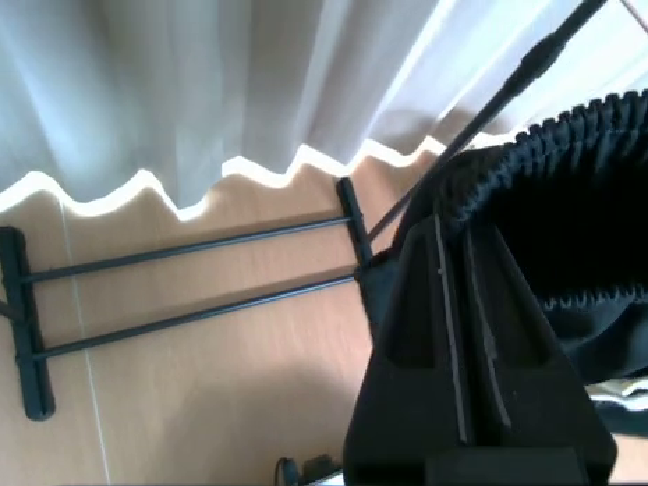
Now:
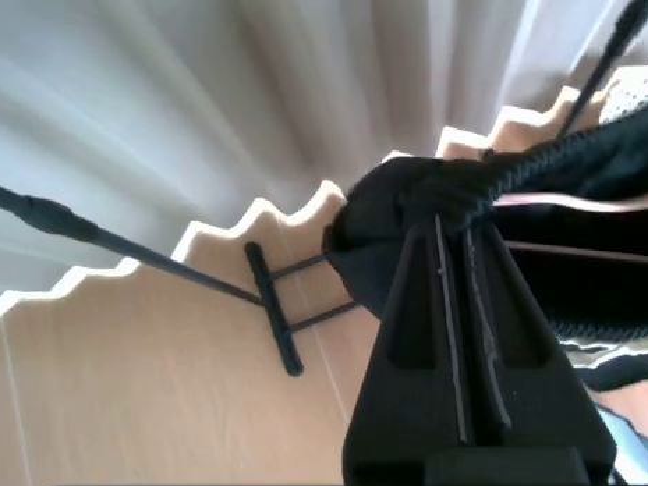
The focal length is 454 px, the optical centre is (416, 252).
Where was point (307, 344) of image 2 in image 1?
[68, 375]
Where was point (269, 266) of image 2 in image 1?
[32, 264]
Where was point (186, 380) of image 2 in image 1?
out of view
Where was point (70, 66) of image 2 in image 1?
out of view
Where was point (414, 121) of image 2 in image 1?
[271, 129]
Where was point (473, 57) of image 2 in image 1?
[352, 75]
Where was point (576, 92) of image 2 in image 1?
[439, 145]
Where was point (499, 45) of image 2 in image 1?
[381, 71]
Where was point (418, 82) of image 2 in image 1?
[287, 84]
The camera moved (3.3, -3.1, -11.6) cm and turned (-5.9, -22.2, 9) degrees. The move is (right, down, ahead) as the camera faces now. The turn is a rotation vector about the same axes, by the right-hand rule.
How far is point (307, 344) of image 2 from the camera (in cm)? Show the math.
Same point in image 1: (68, 375)
Lens distortion: small
Without the rotation = (68, 375) rotated by (5.9, 22.2, -9) degrees = (311, 340)
Disparity in x = 311 − 307 = 4 px, too small to triangulate
Estimated depth ≈ 134.7 cm
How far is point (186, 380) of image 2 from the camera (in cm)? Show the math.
Same point in image 1: out of view, so can't triangulate
Estimated depth ≈ 132.0 cm
